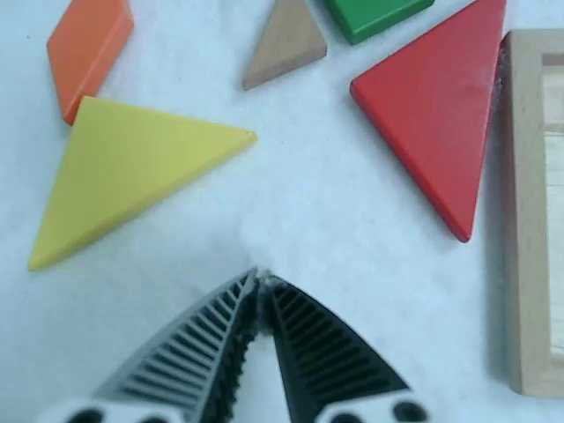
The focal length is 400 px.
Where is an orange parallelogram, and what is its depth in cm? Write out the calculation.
Pixel: (89, 48)
Endpoints: (51, 34), (110, 69)
Size in pixels = sqrt((110 - 51)^2 + (69 - 34)^2) = 69 px
True size: about 2.5 cm
Depth = focal length * true size / size in pixels = 400 * 2.5 / 69 = 14.5 cm
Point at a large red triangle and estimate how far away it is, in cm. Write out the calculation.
Pixel: (441, 115)
Endpoints: (356, 101), (489, 121)
Size in pixels = sqrt((489 - 356)^2 + (121 - 101)^2) = 134 px
True size: about 4.3 cm
Depth = focal length * true size / size in pixels = 400 * 4.3 / 134 = 12.8 cm
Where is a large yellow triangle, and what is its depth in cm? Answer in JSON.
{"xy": [124, 176], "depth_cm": 13.6}
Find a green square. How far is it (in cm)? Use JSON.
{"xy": [374, 13], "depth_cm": 13.3}
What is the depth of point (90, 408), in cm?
7.2
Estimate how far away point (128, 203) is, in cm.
13.5
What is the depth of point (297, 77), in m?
0.142
